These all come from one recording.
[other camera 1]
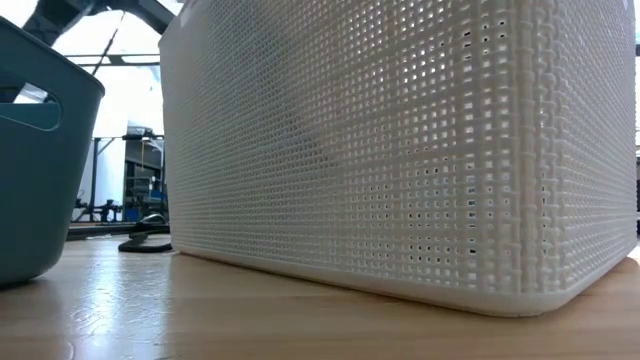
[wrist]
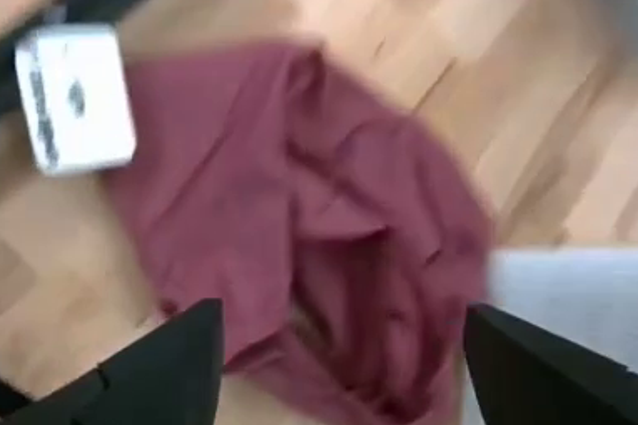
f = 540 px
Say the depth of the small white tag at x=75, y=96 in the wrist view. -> 18.6 centimeters.
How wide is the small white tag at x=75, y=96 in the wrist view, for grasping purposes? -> 3.5 centimeters.
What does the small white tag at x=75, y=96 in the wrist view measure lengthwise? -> 5.5 centimeters.
